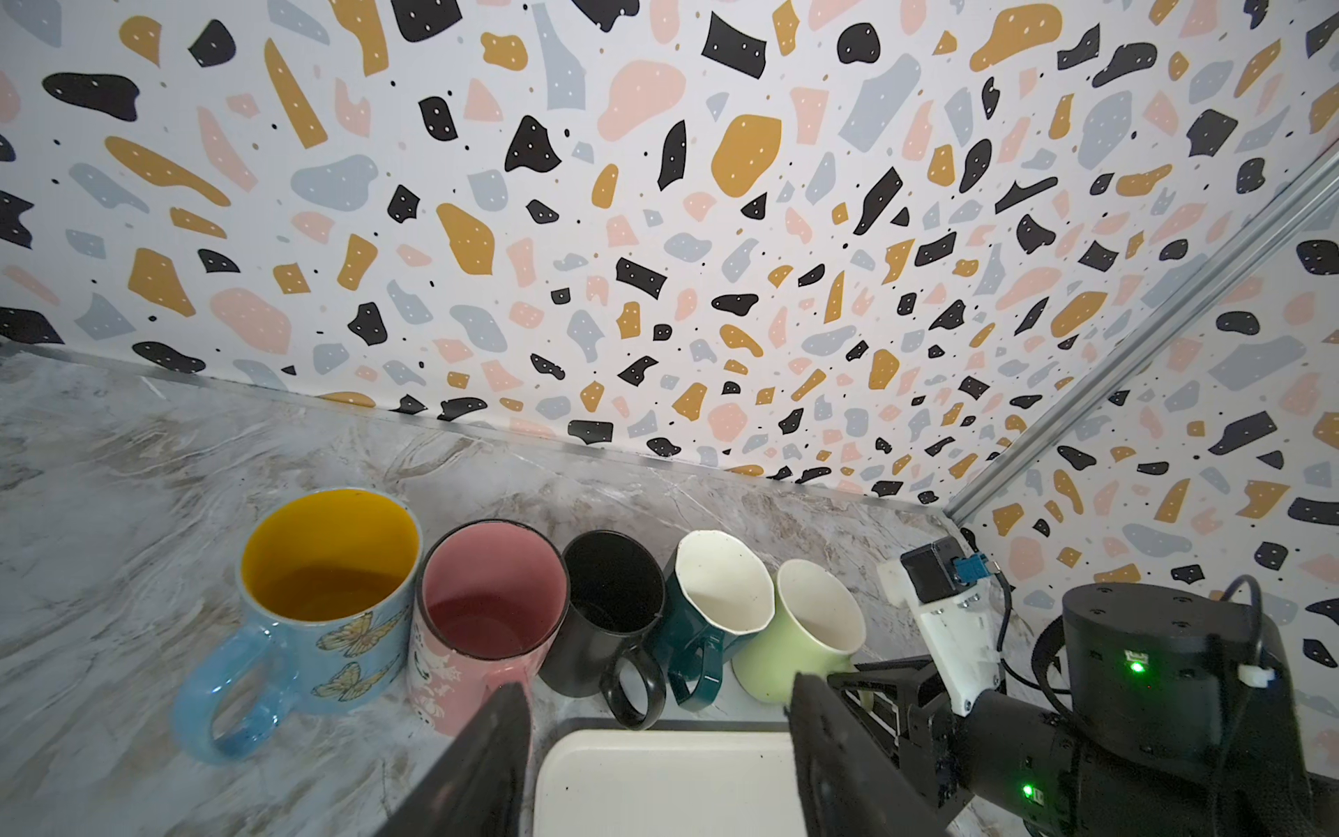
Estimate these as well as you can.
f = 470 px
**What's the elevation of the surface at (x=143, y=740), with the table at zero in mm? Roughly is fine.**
Approximately 0 mm

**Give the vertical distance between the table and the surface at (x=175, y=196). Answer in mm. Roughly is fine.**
Approximately 150 mm

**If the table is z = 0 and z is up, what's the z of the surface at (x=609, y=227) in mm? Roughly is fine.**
Approximately 231 mm

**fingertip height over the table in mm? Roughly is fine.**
Approximately 285 mm

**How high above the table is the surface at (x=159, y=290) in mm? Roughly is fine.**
Approximately 67 mm

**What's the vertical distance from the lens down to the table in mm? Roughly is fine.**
Approximately 378 mm

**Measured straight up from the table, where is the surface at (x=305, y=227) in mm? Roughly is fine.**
Approximately 153 mm

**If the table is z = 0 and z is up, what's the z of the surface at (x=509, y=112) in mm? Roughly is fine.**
Approximately 285 mm

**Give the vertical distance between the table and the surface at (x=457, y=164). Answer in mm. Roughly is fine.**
Approximately 237 mm

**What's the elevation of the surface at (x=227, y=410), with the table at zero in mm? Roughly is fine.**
Approximately 0 mm

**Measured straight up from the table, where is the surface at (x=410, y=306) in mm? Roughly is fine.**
Approximately 107 mm

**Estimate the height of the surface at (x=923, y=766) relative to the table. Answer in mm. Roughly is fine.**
Approximately 148 mm

